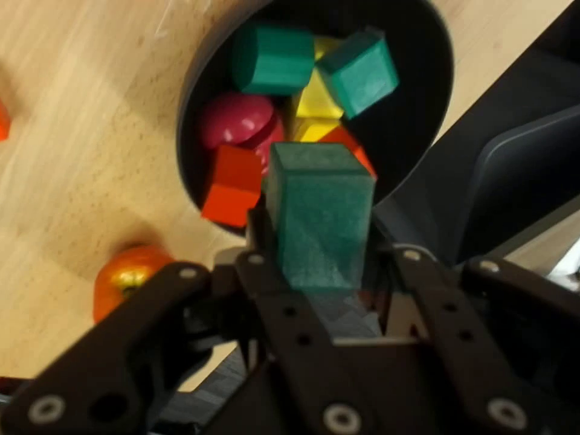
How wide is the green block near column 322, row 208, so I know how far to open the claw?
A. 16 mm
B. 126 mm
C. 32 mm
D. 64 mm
C
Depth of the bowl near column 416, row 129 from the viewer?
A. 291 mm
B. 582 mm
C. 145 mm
A
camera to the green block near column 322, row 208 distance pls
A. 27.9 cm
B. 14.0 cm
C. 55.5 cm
B
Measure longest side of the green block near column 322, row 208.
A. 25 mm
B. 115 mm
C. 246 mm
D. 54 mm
D
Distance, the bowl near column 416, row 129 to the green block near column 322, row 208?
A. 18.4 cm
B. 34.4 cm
A
